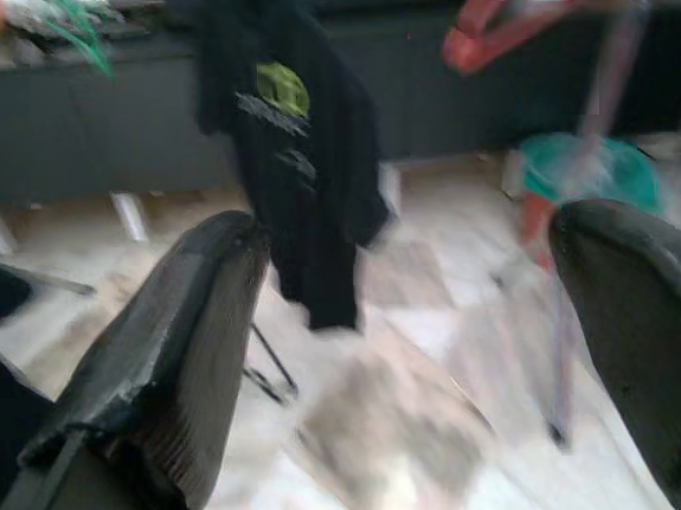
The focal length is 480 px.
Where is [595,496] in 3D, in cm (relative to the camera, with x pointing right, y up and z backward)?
(40.2, -38.1, -76.4)

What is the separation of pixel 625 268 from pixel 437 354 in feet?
3.039

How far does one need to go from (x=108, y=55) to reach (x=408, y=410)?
0.897 meters

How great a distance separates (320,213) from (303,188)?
0.041m

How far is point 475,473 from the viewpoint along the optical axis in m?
0.796

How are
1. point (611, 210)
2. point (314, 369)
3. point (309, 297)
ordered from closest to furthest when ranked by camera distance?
1. point (611, 210)
2. point (309, 297)
3. point (314, 369)

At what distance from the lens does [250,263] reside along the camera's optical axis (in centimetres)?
8.4

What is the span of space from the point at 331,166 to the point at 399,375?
51.5 centimetres

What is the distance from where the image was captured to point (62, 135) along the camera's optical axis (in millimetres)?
1005

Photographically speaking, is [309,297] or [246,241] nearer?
[246,241]

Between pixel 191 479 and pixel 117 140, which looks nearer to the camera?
pixel 191 479

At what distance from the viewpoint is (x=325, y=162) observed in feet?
1.917

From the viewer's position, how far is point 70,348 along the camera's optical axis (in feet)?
3.371

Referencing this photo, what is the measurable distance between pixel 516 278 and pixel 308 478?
64.1cm

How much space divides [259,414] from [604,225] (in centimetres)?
88.7

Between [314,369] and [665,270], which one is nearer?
[665,270]

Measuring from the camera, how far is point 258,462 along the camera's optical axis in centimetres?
83.0

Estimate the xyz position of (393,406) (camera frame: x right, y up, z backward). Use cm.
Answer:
(9.9, -28.1, -89.2)

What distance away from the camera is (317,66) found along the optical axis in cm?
51.8

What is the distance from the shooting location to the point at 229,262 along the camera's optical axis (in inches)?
2.91

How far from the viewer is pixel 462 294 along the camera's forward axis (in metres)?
1.083

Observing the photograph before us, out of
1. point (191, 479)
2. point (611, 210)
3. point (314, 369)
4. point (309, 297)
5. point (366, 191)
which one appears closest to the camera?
point (191, 479)

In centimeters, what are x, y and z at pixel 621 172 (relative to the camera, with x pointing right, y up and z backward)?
(61.1, 18.1, -103.4)
